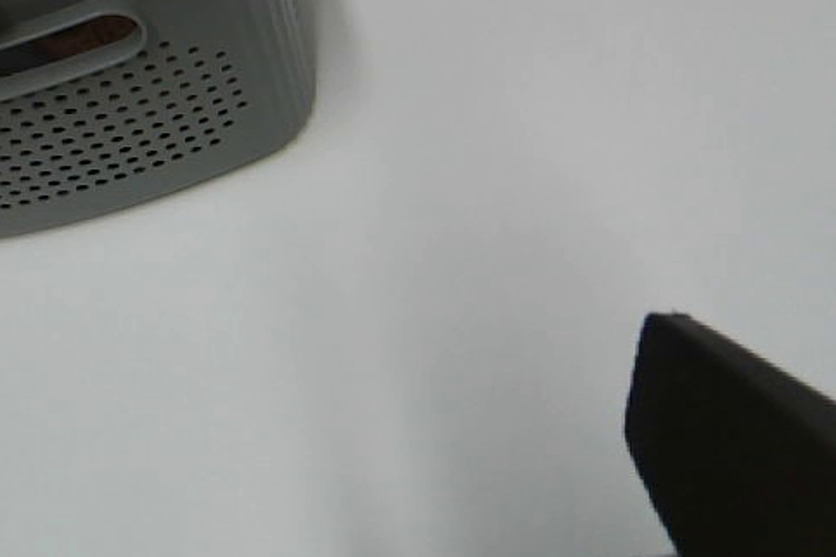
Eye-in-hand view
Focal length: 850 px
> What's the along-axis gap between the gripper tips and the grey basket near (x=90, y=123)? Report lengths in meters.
approx. 0.272 meters
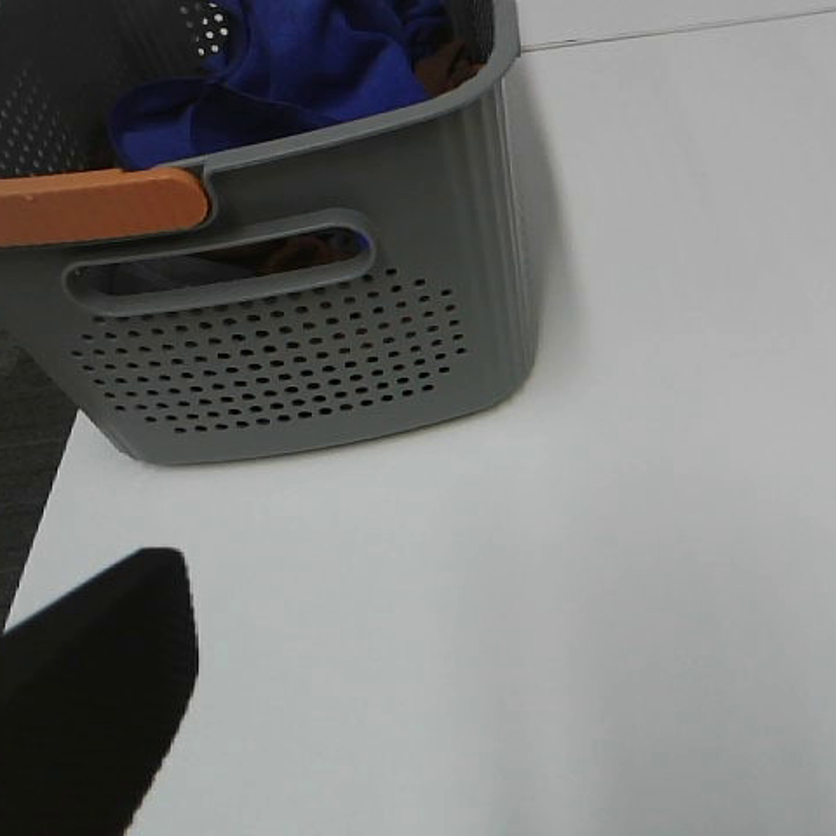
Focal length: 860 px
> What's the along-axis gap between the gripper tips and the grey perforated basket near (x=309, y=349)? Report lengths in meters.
approx. 0.267 meters
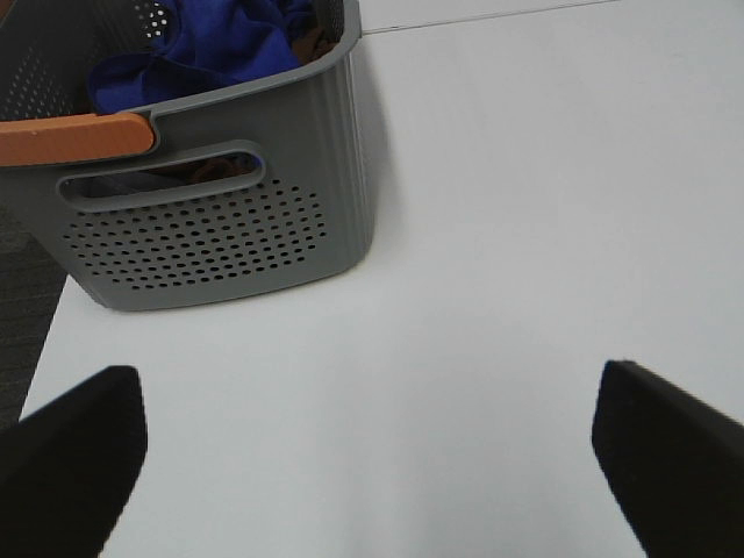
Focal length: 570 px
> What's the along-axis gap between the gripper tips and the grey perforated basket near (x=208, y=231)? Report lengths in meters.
approx. 0.264 meters
